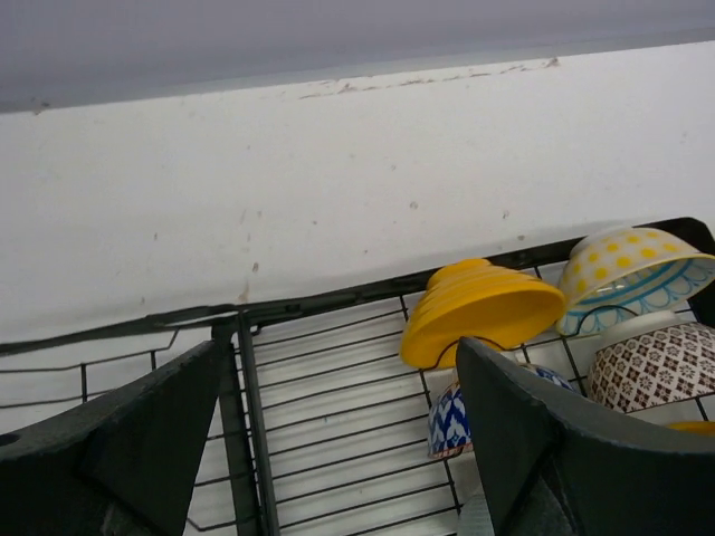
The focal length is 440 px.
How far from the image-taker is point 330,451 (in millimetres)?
362

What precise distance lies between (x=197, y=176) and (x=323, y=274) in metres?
0.164

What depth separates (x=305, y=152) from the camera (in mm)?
444

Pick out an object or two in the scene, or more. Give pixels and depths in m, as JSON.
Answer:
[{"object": "orange-yellow bowl", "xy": [480, 313], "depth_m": 0.324}]

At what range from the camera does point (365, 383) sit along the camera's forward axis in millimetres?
375

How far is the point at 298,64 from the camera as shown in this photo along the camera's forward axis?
481mm

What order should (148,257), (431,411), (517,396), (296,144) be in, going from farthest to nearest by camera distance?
1. (296,144)
2. (148,257)
3. (431,411)
4. (517,396)

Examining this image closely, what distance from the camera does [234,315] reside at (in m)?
0.386

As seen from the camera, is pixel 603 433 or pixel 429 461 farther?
pixel 429 461

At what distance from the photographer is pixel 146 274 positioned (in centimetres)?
40.5

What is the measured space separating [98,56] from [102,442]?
1.621ft

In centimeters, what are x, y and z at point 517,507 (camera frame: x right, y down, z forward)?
(3.3, 5.2, 9.4)

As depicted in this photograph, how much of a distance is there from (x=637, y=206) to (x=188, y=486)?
0.467 m

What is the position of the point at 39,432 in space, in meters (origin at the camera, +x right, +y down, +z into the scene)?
(-0.057, 0.028, 0.076)

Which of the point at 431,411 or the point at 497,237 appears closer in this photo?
the point at 431,411

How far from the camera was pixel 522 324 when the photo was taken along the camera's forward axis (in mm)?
337

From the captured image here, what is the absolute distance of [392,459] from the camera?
14.17 inches

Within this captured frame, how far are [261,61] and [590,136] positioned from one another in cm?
36.2
